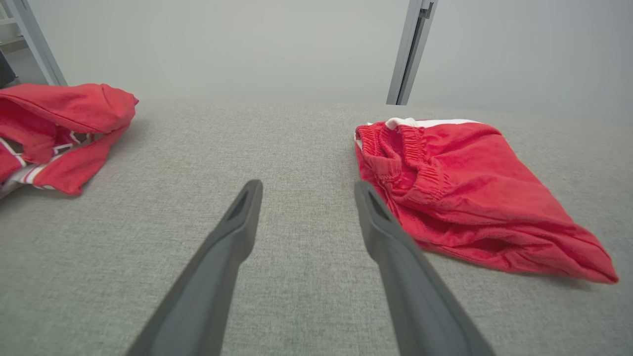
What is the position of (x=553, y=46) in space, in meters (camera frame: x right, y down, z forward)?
(0.617, -0.324, 0.597)

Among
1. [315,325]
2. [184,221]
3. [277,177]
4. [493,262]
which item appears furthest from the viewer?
[277,177]

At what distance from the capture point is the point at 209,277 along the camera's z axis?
0.06m

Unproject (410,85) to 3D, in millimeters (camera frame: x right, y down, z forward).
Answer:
(269, -243, 690)

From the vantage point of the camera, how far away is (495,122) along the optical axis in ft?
1.13

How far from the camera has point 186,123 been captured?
1.049ft

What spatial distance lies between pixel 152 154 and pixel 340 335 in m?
0.26

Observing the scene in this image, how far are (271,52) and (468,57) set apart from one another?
522 millimetres

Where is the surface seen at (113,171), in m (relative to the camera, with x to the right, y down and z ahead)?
(-0.205, 0.001, 0.239)

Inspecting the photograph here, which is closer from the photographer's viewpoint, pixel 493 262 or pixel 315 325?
pixel 315 325

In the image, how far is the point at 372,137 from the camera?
0.23 meters

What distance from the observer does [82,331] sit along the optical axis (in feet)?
0.44

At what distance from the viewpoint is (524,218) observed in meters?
0.15

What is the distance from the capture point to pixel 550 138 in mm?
314

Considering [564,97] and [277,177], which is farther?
[564,97]

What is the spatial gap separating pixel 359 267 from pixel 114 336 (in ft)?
0.50

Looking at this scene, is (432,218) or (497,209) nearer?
(497,209)

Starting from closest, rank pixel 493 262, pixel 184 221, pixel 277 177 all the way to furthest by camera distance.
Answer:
pixel 493 262 < pixel 184 221 < pixel 277 177

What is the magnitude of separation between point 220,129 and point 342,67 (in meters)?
0.46

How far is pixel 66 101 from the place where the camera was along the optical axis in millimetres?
215

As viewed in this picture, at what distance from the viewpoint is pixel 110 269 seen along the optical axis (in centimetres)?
16.2

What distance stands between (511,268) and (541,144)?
0.23m

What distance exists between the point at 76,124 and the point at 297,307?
25.6 centimetres
